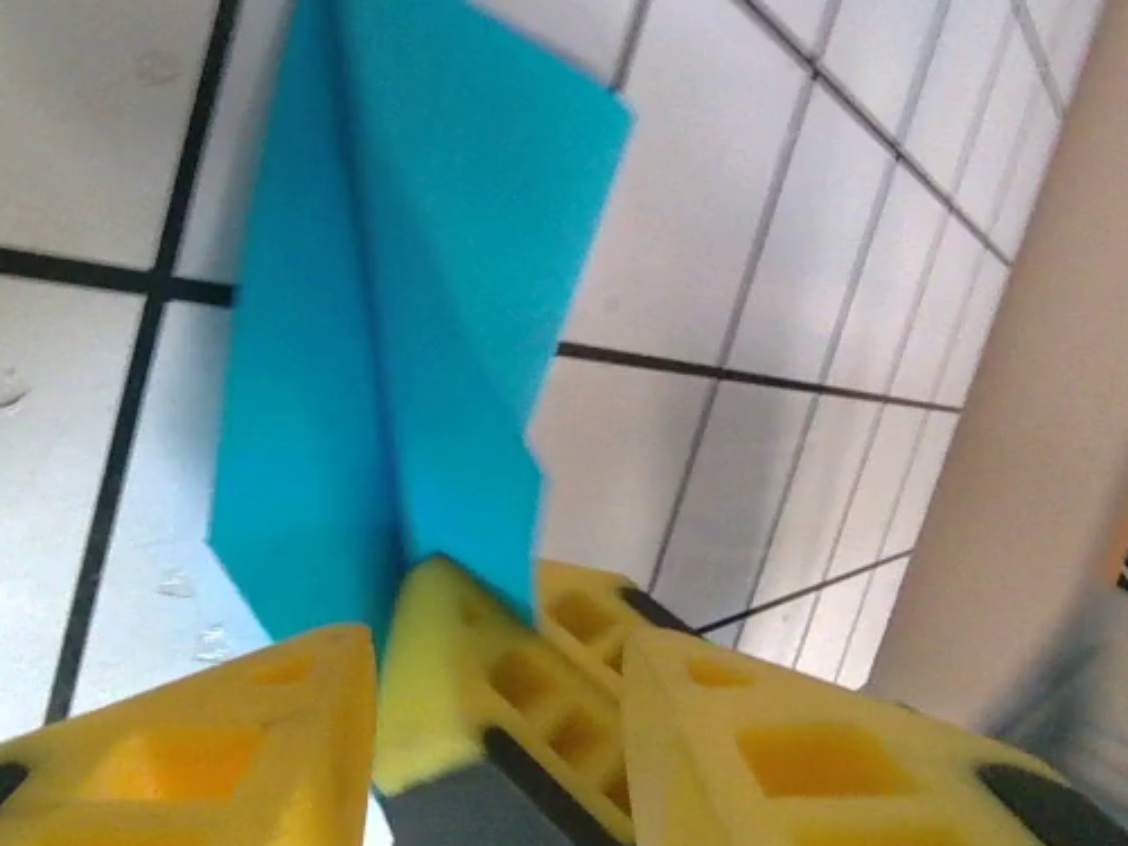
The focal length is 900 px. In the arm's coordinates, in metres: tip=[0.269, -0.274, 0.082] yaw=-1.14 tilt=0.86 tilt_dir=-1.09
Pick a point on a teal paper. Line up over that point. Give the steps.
Teal paper: pixel (436, 163)
Where the gripper would land: (135, 440)
Error right in the picture ≈ 0.064 m
Error up in the picture ≈ 0.032 m
Picture right, in the arm's axes = (cos(yaw), sin(yaw)) = (cos(-1.14), sin(-1.14)) = (0.418, -0.909)
Picture up, in the arm's axes = (-sin(yaw), cos(yaw)) = (0.909, 0.418)
Move = error right × picture right + error up × picture up = 0.064 × (0.418, -0.909) + 0.032 × (0.909, 0.418) = (0.056, -0.045) m
New position = tip + move = (0.269, -0.274) + (0.056, -0.045) = (0.325, -0.319) m
Distance to move = √(0.056² + (-0.045)²) = 0.072 m
Lined up before the move (within 0.02 m)? 0.072 ≥ 0.02, so no
